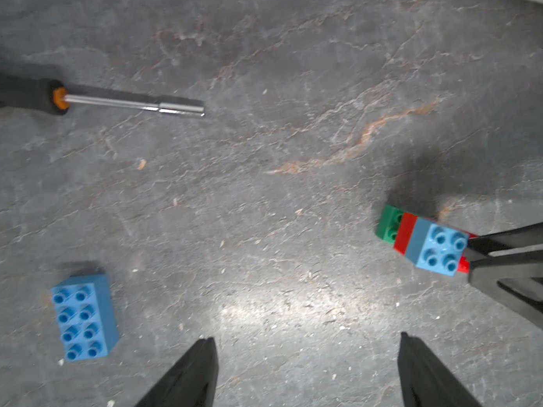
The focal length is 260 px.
Query: How far left or right, up or down, and forward or back must the fingertips move to reach the black-and-orange screwdriver in cm?
Result: 20 cm to the left; 7 cm up; 14 cm forward
Query: The small blue brick at [436, 247]: left or right of the hand?
Result: Right
Query: By how much should the gripper move forward to bring its tips level with the long blue studded brick at [85, 318] in cm?
Result: Approximately 9 cm
Query: how far is the small blue brick at [436, 247] in front of gripper along the direction its pointing
[cm]
Result: Approximately 9 cm
Query: How far across, left or right, is the long blue studded brick at [85, 318] from the jaws in cm?
Result: 18 cm to the left
